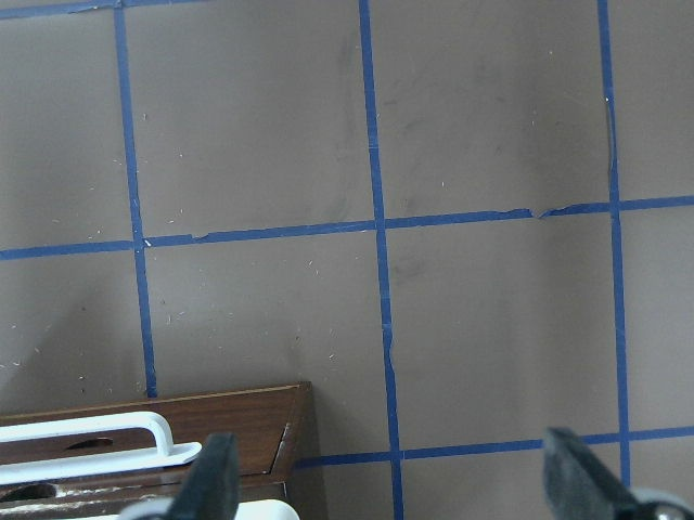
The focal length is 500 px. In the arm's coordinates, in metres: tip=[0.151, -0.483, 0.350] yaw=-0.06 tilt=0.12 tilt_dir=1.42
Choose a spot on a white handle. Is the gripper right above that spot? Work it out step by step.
White handle: at (167, 454)
Going straight down, the gripper lands at: (360, 322)
Error right in the picture ≈ -0.152 m
Error up in the picture ≈ -0.083 m
Picture right, in the arm's axes = (cos(yaw), sin(yaw)) = (cos(-0.06), sin(-0.06)) = (0.998, -0.060)
Picture up, in the arm's axes = (-sin(yaw), cos(yaw)) = (0.060, 0.998)
Move = error right × picture right + error up × picture up = -0.152 × (0.998, -0.060) + (-0.083) × (0.060, 0.998) = (-0.157, -0.074) m
Goal = tip + move = (0.151, -0.483) + (-0.157, -0.074) = (-0.006, -0.557) m
Distance to move = √((-0.157)² + (-0.074)²) = 0.174 m
Lined up (within 0.02 m)? 0.174 ≥ 0.02, so no
